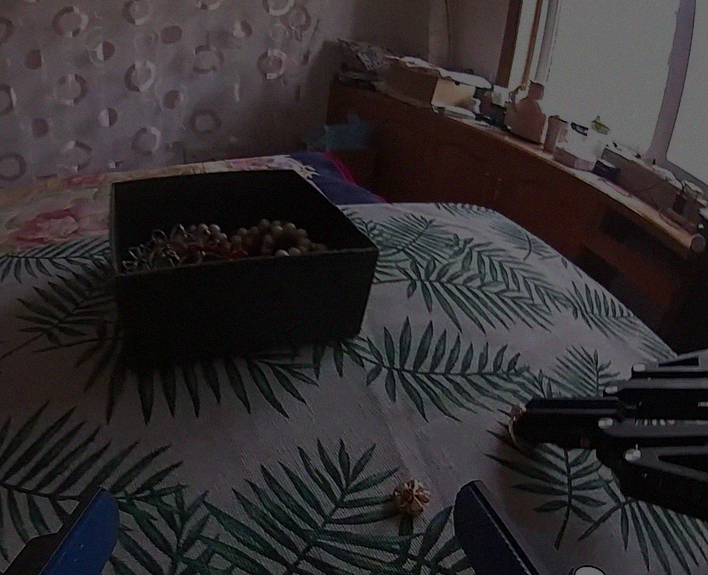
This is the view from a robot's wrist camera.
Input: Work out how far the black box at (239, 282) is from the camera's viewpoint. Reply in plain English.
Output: The black box at (239, 282) appears at a camera distance of 19 cm.
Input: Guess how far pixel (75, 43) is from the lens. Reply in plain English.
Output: The depth of pixel (75, 43) is 137 cm.
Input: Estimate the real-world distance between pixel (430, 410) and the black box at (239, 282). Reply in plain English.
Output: In the real scene, pixel (430, 410) and the black box at (239, 282) are separated by 11 cm, point to point.
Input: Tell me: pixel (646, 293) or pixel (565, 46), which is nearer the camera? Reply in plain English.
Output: When pixel (646, 293) and pixel (565, 46) are compared by distance to the camera, the closer is pixel (646, 293).
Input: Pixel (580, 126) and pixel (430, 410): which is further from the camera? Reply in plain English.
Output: Between pixel (580, 126) and pixel (430, 410), the more distant from the lens is pixel (580, 126).
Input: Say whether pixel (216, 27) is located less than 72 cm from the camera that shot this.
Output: nope
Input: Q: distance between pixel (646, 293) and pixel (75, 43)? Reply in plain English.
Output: Measured in 3D, the distance from pixel (646, 293) to pixel (75, 43) is 226 cm.
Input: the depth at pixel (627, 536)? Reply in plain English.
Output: The depth of pixel (627, 536) is 16 cm.
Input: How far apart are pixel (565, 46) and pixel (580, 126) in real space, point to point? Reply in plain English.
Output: The vector from pixel (565, 46) to pixel (580, 126) has a length of 48 cm.
